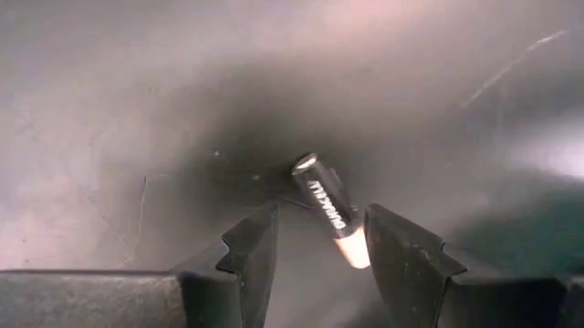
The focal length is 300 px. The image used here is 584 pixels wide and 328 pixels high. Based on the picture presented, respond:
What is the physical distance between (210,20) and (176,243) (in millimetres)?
84

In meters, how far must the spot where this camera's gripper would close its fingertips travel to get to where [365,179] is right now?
0.030

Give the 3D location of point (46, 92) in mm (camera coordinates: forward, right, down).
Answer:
(97, -82, -25)

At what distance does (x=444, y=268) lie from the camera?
2.41 inches

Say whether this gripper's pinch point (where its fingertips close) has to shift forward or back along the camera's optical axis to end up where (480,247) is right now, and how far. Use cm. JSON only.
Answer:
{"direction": "forward", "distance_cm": 3.7}

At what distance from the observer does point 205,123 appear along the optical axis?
0.109m

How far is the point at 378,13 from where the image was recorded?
0.113 m

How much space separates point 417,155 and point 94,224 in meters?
0.132

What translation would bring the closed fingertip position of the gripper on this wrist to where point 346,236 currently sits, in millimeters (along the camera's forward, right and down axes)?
(6, 10, 8)

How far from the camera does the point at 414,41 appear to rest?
0.118m

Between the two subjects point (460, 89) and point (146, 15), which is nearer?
point (146, 15)

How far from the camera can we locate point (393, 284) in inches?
3.19

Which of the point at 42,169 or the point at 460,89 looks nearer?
the point at 42,169

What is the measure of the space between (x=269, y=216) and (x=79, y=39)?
8.5 centimetres

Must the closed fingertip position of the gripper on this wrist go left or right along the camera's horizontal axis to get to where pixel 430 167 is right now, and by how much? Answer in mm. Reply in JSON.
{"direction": "right", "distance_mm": 50}

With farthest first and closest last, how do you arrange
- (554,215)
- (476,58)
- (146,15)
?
(554,215) → (476,58) → (146,15)

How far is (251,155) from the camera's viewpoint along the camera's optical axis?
0.115 metres

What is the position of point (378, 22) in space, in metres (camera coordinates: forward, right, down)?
(0.113, 0.032, -0.056)

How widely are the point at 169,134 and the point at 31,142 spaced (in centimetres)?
4.5

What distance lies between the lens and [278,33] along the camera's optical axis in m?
0.107

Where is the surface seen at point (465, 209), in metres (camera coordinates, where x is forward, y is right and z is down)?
(0.140, 0.082, 0.020)

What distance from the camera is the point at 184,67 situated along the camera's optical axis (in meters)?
0.104

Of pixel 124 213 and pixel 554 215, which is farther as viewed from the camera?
pixel 554 215

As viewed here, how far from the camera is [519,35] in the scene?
0.414ft

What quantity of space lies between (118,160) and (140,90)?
2.7 cm

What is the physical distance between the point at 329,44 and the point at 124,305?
0.105 metres

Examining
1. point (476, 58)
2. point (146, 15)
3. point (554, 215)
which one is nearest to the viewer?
point (146, 15)
